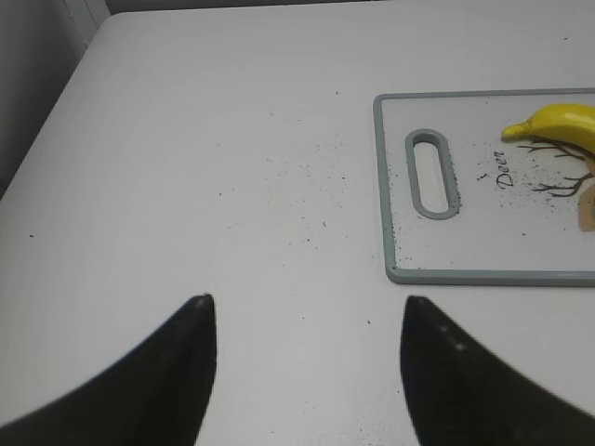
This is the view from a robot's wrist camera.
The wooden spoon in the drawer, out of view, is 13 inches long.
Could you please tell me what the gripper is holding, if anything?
Nothing
So which is further, pixel (521, 196) or pixel (542, 343)?
Pixel (521, 196)
Compute the depth of pixel (112, 172) in camera coordinates.
466 mm
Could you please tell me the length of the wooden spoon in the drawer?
13 inches
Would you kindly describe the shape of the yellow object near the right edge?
Curved, like a banana
Can you tell how far the board at pixel (390, 186) is from the camera?
423 mm
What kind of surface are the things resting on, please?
A plain white tabletop
